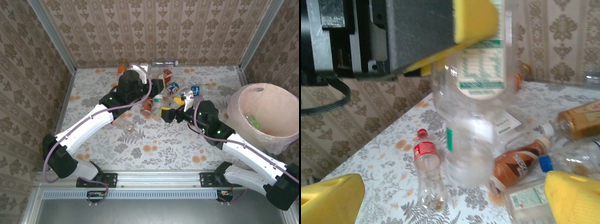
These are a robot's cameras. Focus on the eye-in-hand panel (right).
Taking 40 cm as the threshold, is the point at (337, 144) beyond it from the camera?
yep
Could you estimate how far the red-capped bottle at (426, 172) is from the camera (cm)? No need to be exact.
47 cm
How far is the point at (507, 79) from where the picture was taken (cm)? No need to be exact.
12 cm
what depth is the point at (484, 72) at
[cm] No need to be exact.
12 cm
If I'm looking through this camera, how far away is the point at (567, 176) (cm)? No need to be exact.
8 cm
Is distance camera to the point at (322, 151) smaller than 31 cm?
nope
